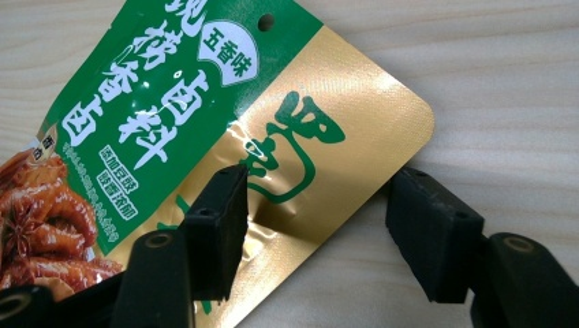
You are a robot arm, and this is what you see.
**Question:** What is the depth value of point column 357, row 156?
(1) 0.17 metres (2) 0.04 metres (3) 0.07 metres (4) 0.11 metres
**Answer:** 4

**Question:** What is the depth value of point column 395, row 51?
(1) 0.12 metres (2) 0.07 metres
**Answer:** 1

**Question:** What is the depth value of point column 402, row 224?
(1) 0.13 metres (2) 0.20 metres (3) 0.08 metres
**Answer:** 3

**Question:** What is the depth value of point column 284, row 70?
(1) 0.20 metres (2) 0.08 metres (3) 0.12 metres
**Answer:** 3

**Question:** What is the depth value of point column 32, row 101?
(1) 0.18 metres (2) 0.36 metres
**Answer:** 1

